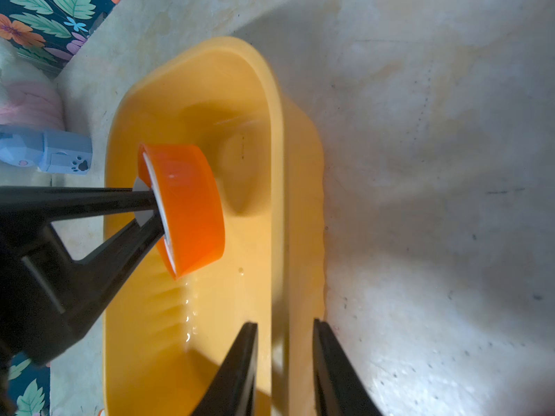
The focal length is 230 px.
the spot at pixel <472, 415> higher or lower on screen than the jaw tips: Lower
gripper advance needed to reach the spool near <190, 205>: 49 millimetres
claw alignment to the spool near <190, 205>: Left by 47 millimetres, up by 31 millimetres
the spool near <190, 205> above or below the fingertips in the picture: Above
